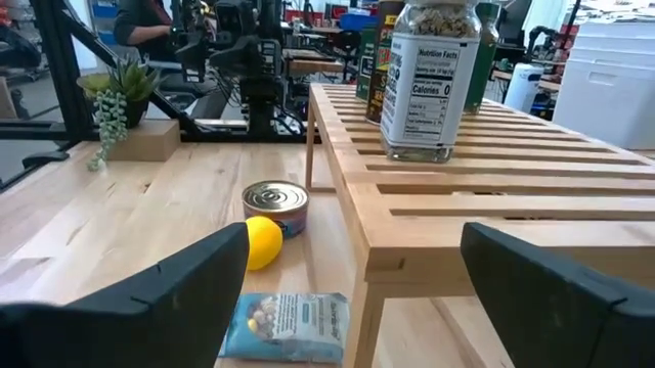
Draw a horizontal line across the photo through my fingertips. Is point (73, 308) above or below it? below
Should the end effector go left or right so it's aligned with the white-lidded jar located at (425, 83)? right
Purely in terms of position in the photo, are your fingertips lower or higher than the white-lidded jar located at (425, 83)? lower
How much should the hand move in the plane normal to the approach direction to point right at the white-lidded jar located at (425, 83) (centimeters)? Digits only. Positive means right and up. (4.7, 4.3)
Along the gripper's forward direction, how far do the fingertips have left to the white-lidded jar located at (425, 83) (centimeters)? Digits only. 10.6
